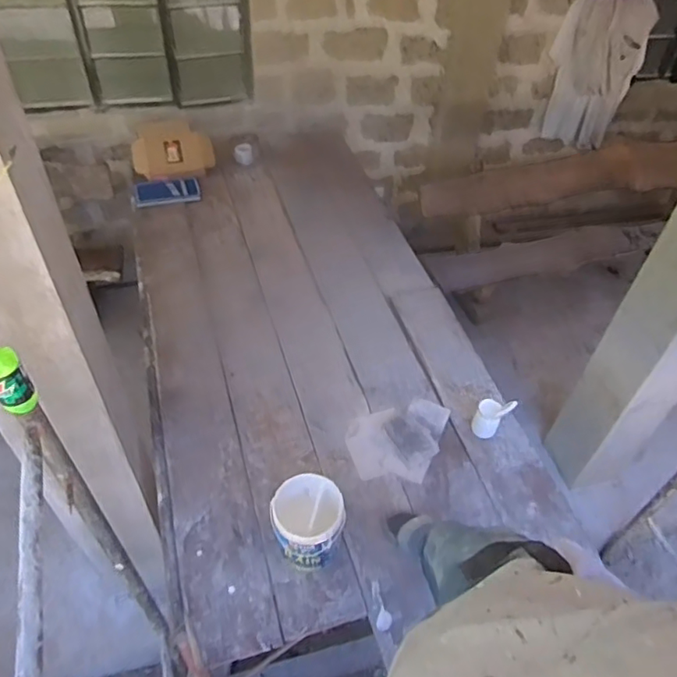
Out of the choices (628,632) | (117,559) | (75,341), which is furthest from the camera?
(117,559)

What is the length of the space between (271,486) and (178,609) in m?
0.38

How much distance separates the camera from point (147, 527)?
1625 millimetres

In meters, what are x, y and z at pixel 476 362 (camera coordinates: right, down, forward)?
(0.472, 0.081, 1.910)

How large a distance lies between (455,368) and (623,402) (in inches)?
25.95

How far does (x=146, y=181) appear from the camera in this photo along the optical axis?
2552 millimetres

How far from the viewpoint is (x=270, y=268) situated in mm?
2271

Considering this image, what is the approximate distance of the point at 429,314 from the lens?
202.9cm

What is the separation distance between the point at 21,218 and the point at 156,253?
4.338 feet

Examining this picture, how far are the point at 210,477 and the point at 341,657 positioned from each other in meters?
0.86

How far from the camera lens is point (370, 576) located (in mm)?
1382

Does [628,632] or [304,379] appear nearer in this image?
[628,632]

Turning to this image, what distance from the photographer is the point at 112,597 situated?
75.66 inches

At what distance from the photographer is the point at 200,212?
8.016 ft

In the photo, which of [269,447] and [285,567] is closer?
[285,567]

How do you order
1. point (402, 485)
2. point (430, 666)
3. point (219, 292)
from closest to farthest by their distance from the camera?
point (430, 666) → point (402, 485) → point (219, 292)

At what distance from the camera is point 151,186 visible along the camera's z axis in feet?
8.26

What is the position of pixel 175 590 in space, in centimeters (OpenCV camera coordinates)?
(-39.4, 60.9, 134.6)

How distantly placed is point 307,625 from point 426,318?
1.11m

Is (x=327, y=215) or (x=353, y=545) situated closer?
(x=353, y=545)

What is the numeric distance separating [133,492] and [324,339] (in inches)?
31.06

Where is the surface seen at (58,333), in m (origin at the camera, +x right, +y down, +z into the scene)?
(-0.577, -0.010, 1.151)

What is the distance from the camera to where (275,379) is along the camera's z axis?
1830mm
